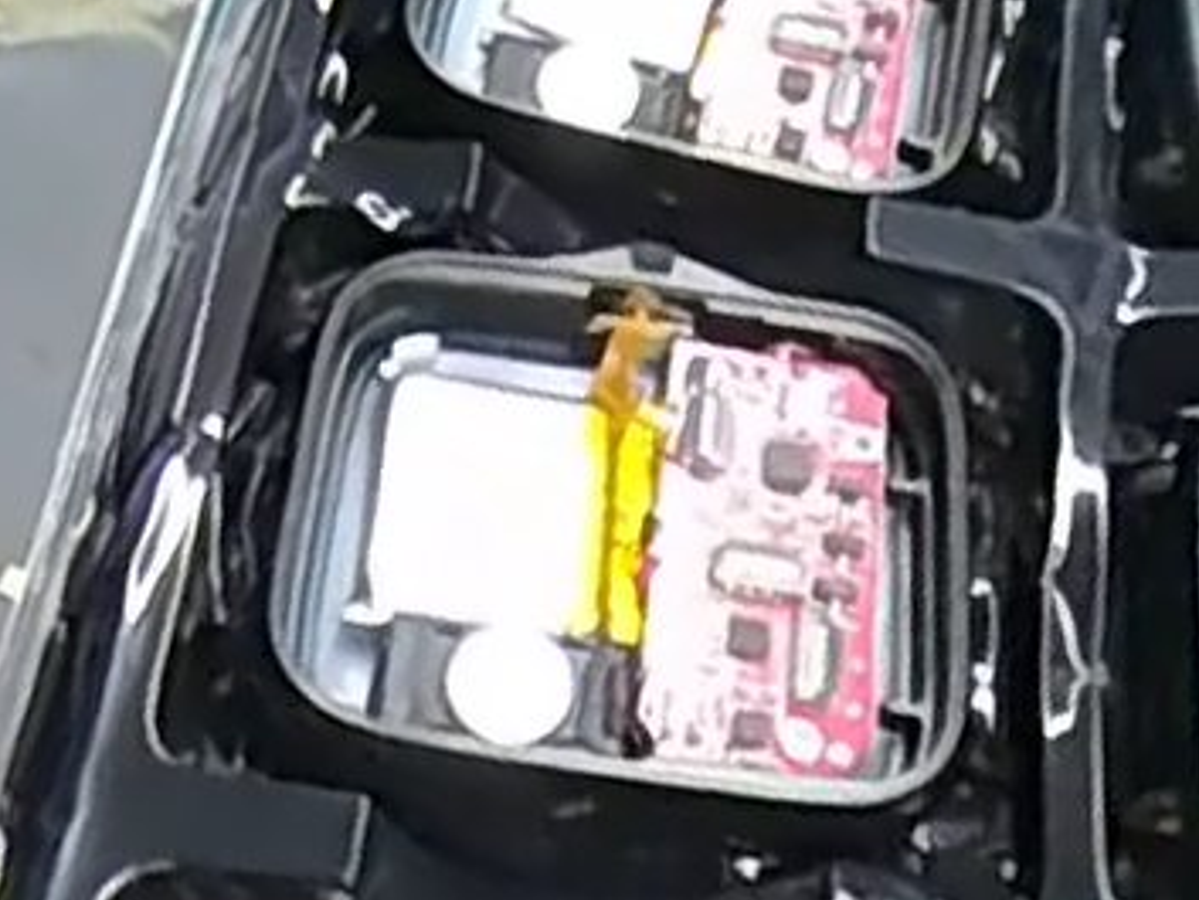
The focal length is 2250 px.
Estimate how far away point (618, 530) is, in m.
0.14
